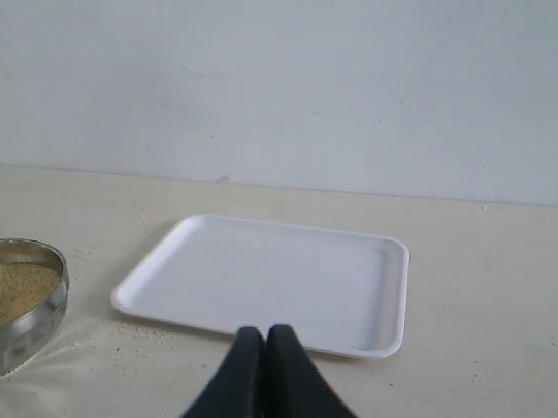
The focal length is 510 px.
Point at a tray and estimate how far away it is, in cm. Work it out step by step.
Position in the image: (221, 274)
Edges: (137, 266), (405, 301)
Span in pixels = √((405 − 137)² + (301 − 266)²) = 270 px
Physical span ≈ 26.5 cm
Distance = focal length × physical span / span in pixels = 510 × 26.5 / 270 = 50.1 cm
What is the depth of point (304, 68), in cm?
62.3
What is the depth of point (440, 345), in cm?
42.7
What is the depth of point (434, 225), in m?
0.610
